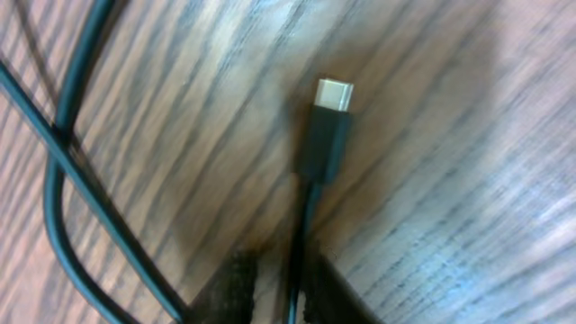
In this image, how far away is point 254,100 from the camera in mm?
85

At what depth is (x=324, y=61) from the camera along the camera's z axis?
7.9cm

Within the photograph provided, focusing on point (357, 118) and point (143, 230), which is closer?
point (357, 118)

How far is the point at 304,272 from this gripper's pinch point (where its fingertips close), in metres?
0.008

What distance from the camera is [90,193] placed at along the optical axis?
9.9 cm

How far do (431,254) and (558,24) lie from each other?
68 mm

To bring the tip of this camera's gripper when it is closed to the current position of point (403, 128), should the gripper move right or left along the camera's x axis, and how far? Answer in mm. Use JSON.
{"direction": "right", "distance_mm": 33}

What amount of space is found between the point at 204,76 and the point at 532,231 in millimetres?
105

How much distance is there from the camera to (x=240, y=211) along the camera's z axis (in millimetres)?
95

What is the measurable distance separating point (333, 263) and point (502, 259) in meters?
0.051

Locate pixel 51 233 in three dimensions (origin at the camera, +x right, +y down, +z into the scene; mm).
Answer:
(-86, 27, 106)

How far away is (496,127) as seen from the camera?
77 mm

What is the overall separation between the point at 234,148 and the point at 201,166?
1.3cm

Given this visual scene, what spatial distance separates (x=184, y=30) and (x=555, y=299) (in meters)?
0.136

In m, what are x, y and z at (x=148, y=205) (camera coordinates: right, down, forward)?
(-0.047, 0.015, 0.100)

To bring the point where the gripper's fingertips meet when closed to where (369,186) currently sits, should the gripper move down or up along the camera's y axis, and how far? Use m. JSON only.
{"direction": "up", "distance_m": 0.027}

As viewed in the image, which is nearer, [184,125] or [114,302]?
[184,125]

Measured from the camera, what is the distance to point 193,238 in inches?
3.96

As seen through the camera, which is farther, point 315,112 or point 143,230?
point 143,230

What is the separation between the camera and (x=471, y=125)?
78mm

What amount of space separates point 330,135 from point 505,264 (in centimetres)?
6.7

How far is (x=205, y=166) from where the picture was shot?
93mm

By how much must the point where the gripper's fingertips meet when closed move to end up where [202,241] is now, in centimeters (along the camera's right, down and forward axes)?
(-2.8, -0.7, 0.6)

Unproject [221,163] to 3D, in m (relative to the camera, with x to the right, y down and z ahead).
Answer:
(-0.020, 0.001, 0.091)

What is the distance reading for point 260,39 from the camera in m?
0.080
